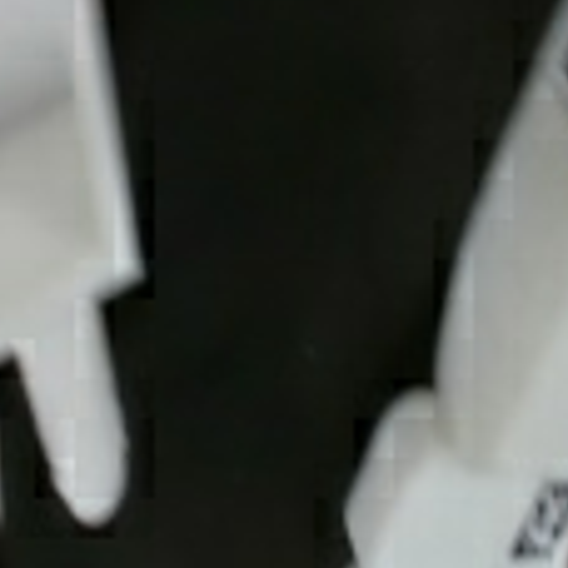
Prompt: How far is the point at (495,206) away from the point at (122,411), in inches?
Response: 3.7 inches.

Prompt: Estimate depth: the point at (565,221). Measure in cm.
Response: 18.1 centimetres.

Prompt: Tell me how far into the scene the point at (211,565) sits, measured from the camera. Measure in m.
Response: 0.224 metres.

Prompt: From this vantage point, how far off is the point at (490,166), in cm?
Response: 19.9 centimetres.

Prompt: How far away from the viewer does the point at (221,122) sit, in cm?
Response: 16.0 centimetres.

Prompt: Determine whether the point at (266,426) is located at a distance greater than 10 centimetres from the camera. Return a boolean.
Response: True

